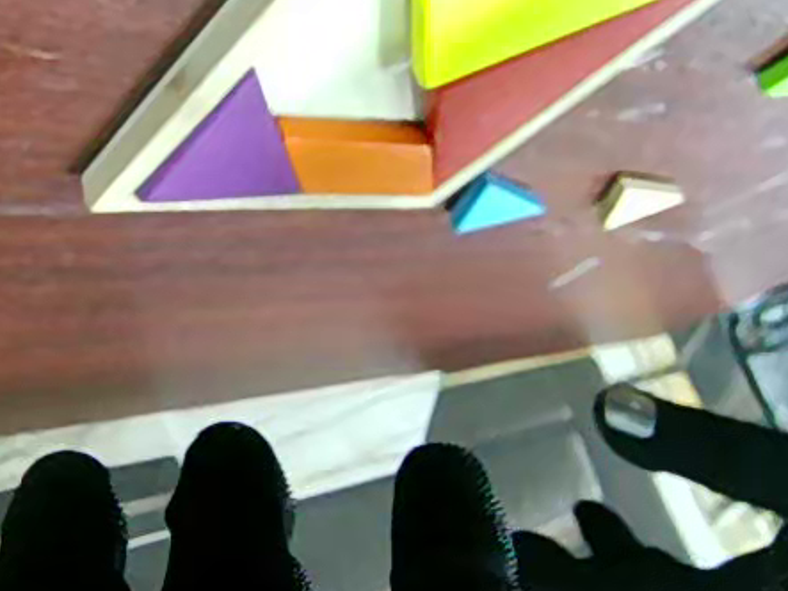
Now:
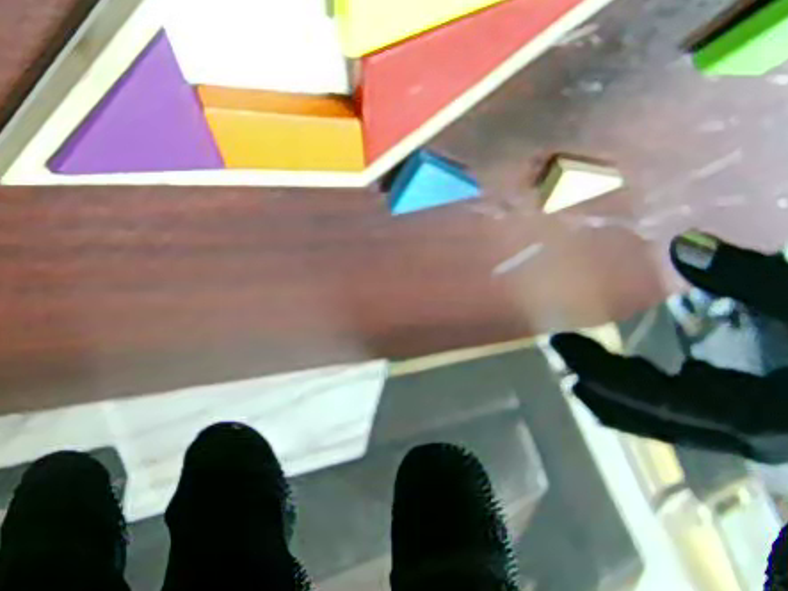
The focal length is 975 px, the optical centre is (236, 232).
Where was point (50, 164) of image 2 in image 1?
[139, 193]
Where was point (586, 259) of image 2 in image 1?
[642, 271]
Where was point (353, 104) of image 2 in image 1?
[425, 131]
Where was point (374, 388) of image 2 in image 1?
[428, 399]
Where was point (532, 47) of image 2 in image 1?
[600, 75]
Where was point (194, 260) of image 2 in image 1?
[262, 278]
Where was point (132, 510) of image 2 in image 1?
hidden
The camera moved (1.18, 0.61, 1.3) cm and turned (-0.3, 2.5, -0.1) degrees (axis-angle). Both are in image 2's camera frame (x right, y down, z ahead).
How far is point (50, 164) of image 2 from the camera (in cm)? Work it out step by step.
Same point in image 1: (139, 193)
Lens distortion: small
Without the rotation = (139, 193) rotated by (0.3, -2.5, 0.1) degrees = (96, 187)
Disparity in x = 96 - 50 = 46 px
Pixels from centre = 96 - 236 = -140 px
Depth = (focal length * move right - pixels from centre * move ahead) / disparity = (975 * 1.18 - (-140) * 1.3) / 46 = (1150.5 - (-182)) / 46 = 1332.5 / 46 = 29.0 cm
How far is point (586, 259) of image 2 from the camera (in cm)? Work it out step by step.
Same point in image 1: (642, 271)
Lens distortion: small
Without the rotation = (642, 271) rotated by (0.3, -2.5, 0.1) degrees = (593, 266)
Disparity in x = 593 - 586 = 7 px, too small to triangulate
Depth: about 73.7 cm
